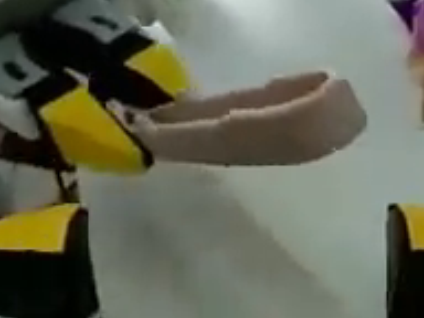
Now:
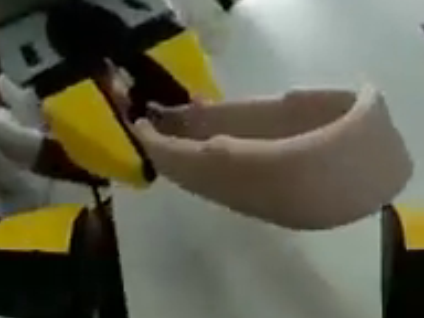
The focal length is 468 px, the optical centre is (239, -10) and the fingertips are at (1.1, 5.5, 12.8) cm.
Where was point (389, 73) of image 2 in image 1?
[354, 46]
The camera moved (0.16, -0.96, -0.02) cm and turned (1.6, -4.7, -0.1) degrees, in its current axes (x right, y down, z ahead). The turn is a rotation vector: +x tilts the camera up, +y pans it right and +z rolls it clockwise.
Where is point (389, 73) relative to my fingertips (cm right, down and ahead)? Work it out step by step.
Match in image 1: (354, 46)
Lens distortion: too large to triangulate
Depth ≈ 32.7 cm
Right of the camera ≈ 11.1 cm
Down from the camera ≈ 6.1 cm
From the fingertips = (right, down, depth) - fingertips = (11.1, 6.1, 32.7) - (1.1, 5.5, 12.8) = (10.0, 0.6, 19.9) cm
Is that point where the fingertips would close? no
